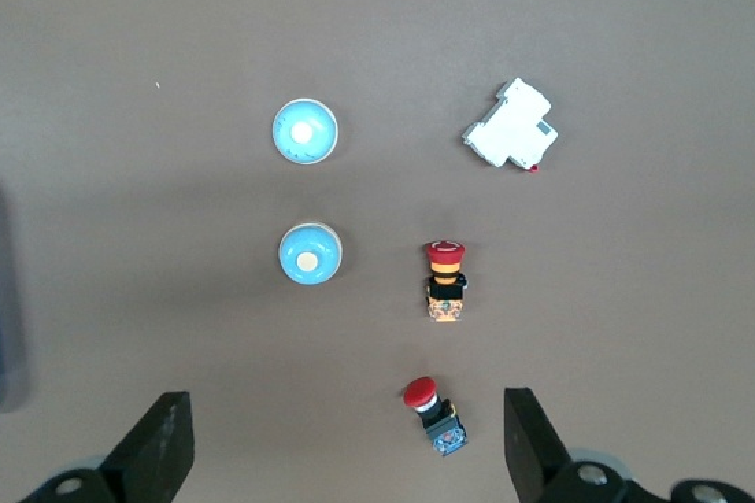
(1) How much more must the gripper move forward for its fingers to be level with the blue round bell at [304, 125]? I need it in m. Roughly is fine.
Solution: Around 0.34 m.
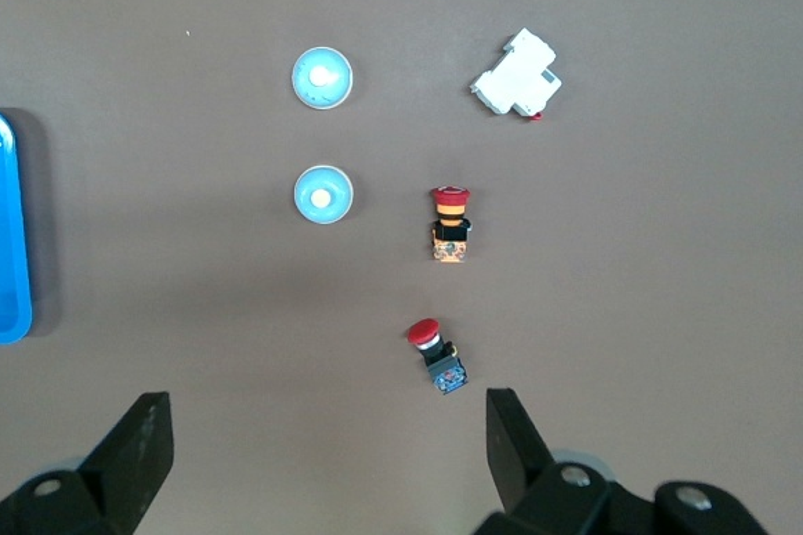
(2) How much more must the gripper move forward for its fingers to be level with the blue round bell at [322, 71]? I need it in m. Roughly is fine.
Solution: Around 0.39 m.
